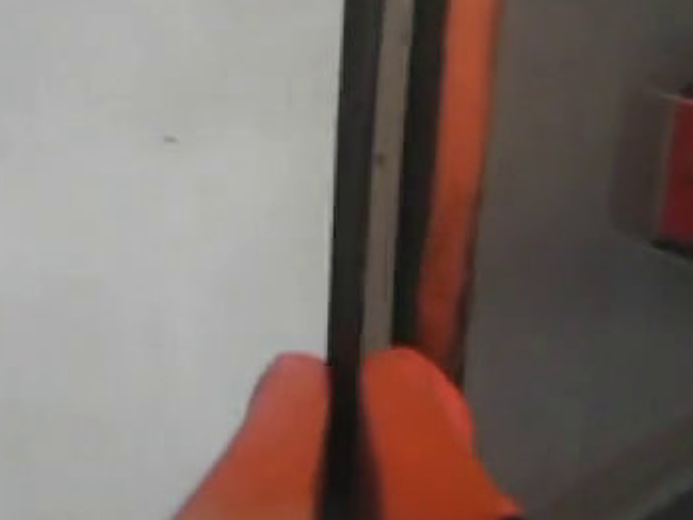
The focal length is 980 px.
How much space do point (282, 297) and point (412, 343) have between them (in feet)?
0.483

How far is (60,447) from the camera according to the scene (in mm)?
266

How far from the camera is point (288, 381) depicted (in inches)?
4.20

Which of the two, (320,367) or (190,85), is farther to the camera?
(190,85)

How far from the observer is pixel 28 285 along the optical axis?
253mm

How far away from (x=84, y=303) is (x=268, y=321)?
1.85 inches

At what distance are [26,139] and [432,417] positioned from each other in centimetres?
17.3

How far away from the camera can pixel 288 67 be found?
240 millimetres

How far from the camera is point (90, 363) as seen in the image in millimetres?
260

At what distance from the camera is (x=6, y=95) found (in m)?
0.239

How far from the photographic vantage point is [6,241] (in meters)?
0.249

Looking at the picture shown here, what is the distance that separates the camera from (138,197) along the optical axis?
248mm

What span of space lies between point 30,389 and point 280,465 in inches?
7.36

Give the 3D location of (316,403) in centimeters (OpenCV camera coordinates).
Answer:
(-0.3, 1.4, 10.2)

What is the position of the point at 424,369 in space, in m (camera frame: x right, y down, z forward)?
(0.009, 0.012, 0.112)

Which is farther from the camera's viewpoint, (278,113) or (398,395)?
(278,113)
